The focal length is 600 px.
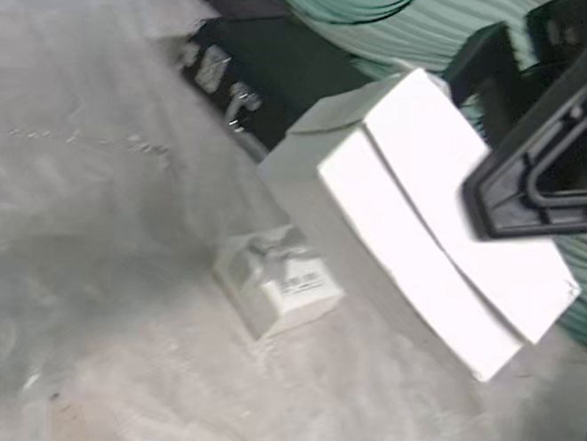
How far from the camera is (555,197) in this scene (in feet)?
0.535

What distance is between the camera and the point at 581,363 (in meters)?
0.646

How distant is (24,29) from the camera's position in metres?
0.564

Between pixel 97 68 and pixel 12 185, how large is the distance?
0.202m

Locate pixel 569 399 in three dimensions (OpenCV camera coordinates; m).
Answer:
(0.250, 0.157, 0.589)

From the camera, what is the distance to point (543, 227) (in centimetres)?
16.4

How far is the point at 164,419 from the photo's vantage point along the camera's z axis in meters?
0.353

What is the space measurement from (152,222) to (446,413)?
27.1 centimetres

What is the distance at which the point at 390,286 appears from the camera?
16.2 centimetres

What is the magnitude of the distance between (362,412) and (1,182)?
1.005 ft

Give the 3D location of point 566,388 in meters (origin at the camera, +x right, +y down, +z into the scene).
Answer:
(0.251, 0.150, 0.600)

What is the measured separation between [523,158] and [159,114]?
0.463 metres

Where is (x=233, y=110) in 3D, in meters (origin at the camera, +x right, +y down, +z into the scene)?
(-0.068, -0.107, 0.631)

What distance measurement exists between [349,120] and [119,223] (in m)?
0.317

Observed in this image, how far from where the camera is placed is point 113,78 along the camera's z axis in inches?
22.87

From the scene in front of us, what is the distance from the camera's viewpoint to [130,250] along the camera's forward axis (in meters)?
0.433

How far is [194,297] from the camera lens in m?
0.434
